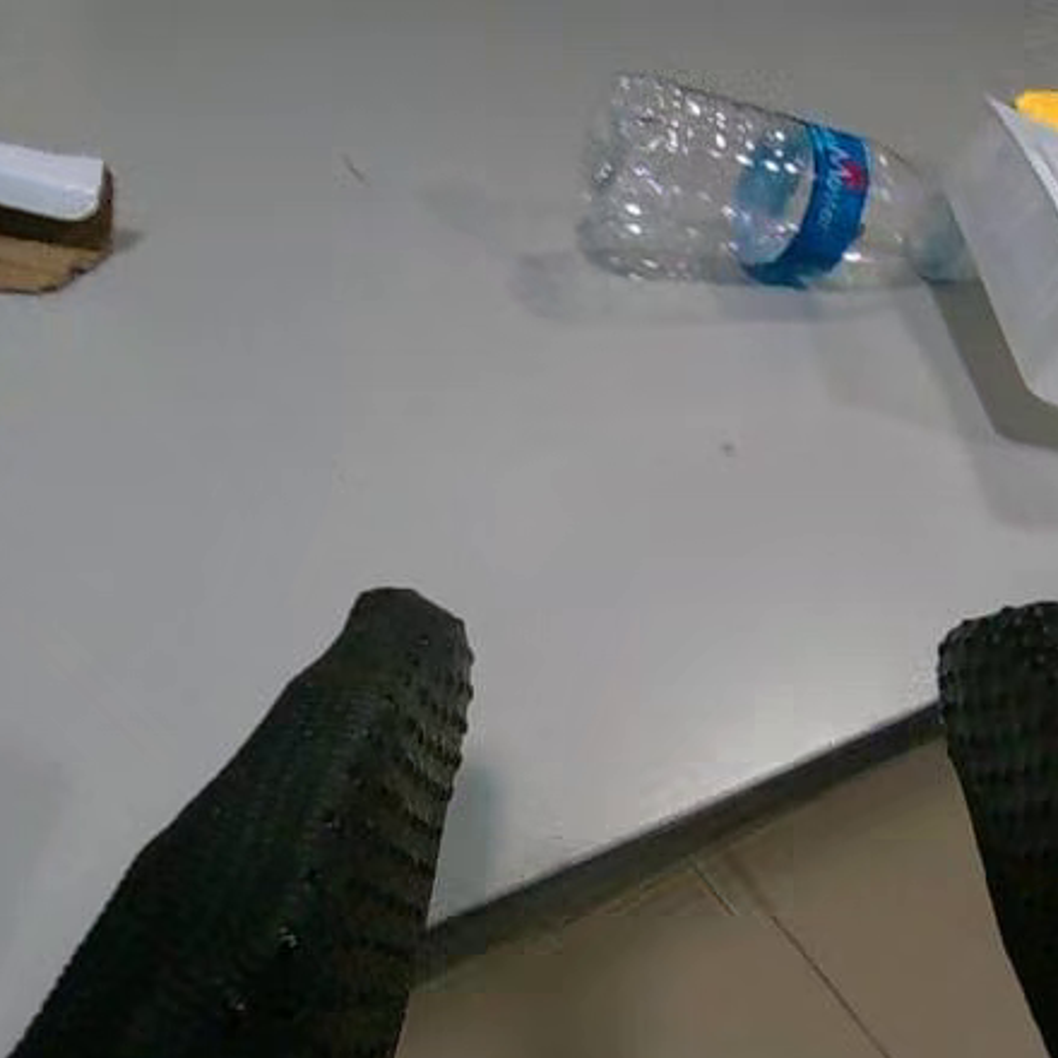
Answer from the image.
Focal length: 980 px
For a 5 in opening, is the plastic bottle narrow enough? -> Yes.
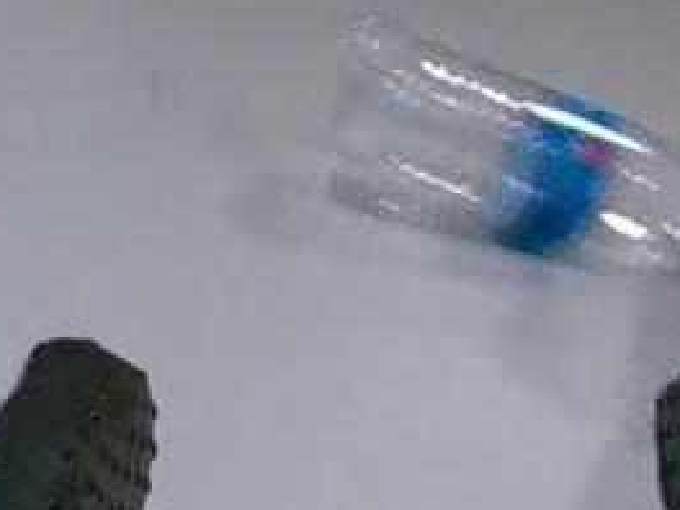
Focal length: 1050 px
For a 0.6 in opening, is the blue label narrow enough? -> No.
